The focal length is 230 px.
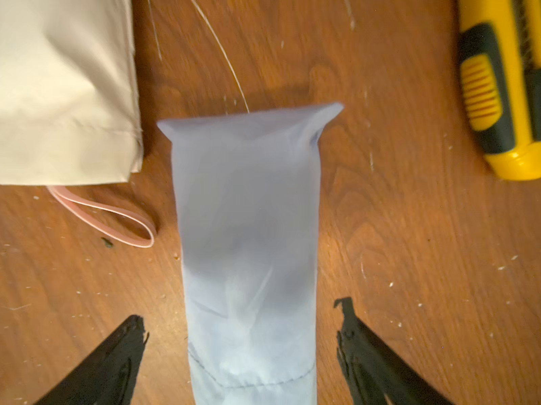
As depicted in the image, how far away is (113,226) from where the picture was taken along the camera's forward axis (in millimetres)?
132

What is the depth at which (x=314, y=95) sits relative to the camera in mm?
134

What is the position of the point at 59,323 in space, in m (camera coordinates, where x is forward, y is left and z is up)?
(0.140, 0.144, -0.077)

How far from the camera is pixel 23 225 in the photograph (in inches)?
4.99

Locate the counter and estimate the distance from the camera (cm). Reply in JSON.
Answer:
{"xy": [404, 245], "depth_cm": 15.6}

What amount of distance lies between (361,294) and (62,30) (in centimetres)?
20.7

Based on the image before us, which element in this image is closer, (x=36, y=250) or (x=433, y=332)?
(x=36, y=250)

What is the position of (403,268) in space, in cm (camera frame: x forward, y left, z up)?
(15.9, -8.5, -4.0)

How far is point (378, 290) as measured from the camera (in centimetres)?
15.9

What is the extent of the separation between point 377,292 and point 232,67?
160mm

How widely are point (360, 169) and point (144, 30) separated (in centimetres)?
14.5

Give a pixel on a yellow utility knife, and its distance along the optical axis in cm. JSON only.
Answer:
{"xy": [509, 88], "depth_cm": 12.3}

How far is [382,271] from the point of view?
0.158 metres

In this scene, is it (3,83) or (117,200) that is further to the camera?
(117,200)

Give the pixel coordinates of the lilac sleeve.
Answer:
(246, 210)

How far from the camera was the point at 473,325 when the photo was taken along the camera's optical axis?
0.170m

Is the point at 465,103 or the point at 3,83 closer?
the point at 3,83

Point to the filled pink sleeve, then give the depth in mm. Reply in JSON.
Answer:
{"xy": [52, 88], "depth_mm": 89}

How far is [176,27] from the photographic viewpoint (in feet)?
0.395

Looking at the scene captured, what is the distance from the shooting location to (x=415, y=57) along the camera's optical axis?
13.5 centimetres

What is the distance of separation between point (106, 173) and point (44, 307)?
0.367ft
